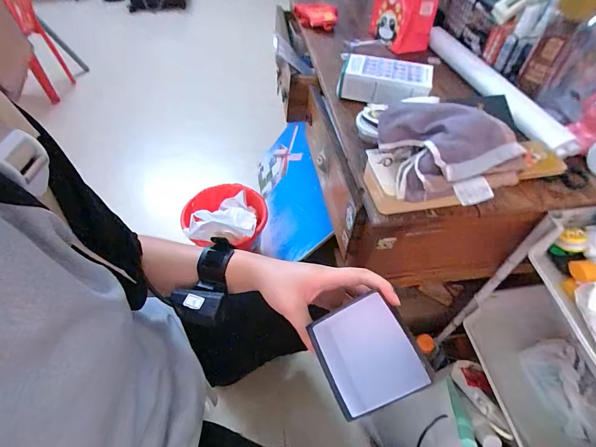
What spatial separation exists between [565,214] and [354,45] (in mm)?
507

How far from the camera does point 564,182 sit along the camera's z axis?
17.80 inches

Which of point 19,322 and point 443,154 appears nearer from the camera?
point 19,322

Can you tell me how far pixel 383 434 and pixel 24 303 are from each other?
798 mm

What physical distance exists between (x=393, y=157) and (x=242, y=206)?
0.671 metres

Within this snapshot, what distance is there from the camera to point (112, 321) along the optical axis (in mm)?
260

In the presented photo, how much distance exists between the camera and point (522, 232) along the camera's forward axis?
49.6 centimetres

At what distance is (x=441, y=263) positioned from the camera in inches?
22.16

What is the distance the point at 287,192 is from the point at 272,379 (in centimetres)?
59.9

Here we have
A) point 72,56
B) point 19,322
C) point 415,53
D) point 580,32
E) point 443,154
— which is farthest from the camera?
point 72,56

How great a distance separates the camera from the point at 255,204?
1018 mm

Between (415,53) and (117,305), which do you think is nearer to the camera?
(117,305)

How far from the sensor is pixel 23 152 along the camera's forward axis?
8.45 inches

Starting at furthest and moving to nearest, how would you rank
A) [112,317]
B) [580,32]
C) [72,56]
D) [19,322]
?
[72,56] → [580,32] → [112,317] → [19,322]

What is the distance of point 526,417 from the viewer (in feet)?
1.993

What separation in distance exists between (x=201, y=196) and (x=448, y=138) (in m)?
0.819

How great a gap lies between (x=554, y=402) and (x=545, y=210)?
391 millimetres

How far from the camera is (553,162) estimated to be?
0.442 metres

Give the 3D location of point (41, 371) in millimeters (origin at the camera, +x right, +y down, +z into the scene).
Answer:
(-158, 91, 201)

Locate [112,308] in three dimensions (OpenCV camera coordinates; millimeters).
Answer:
(-147, 67, 259)

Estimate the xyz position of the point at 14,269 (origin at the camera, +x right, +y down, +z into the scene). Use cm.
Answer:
(-16.1, 2.6, 18.6)

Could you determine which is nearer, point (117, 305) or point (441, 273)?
point (117, 305)

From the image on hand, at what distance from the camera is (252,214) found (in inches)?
38.65
